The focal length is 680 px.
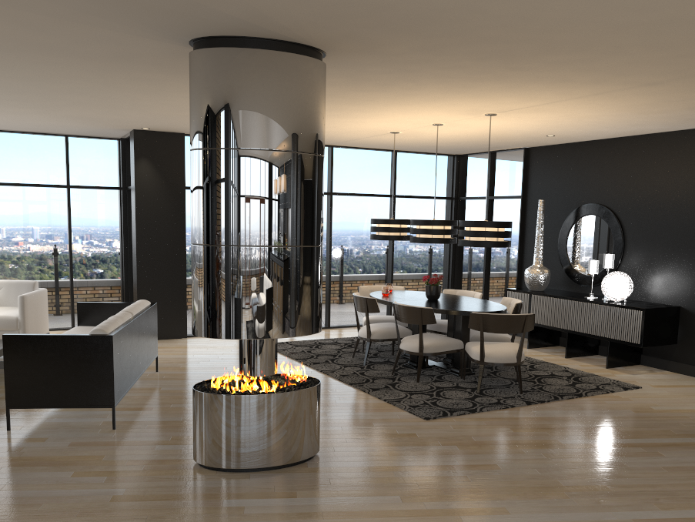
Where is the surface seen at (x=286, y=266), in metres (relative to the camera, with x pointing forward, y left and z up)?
(4.36, 0.39, -0.03)

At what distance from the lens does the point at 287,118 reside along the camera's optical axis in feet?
14.1

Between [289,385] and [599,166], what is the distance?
5.85 meters

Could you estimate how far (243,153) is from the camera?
13.9 ft

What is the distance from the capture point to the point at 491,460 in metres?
4.70

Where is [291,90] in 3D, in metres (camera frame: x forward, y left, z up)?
(4.31, 0.35, 1.05)

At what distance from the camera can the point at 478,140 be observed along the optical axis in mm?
9195

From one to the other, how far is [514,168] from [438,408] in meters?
5.21

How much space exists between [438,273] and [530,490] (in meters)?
7.20

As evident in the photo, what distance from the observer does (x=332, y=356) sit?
26.8ft

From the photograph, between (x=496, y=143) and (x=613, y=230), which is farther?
(x=496, y=143)

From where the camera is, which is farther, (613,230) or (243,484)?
(613,230)

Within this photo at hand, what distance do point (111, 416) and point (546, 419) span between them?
3.68 metres

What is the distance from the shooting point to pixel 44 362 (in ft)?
16.8

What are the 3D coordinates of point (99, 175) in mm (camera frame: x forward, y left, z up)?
(9834, 3545, 1208)

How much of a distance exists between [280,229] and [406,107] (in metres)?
2.82

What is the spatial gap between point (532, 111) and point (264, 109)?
3413 millimetres

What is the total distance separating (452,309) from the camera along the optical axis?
694cm

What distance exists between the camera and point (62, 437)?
499 centimetres

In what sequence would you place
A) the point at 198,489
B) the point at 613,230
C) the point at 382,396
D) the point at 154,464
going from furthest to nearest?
the point at 613,230 → the point at 382,396 → the point at 154,464 → the point at 198,489

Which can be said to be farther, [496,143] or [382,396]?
[496,143]

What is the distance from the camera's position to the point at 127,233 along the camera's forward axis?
9890 mm

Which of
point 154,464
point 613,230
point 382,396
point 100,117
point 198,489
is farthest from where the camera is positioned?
point 613,230
